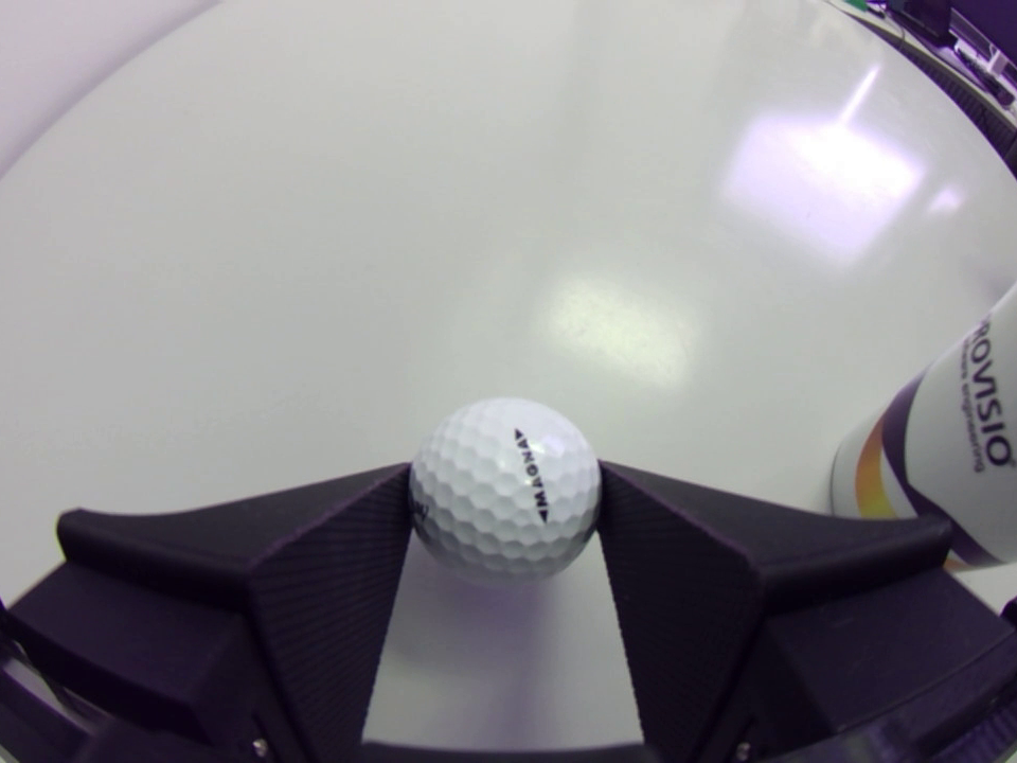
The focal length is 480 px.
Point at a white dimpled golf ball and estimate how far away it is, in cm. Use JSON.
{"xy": [504, 489], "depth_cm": 10.8}
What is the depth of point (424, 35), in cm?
26.8
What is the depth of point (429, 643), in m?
0.115
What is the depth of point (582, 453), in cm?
12.0
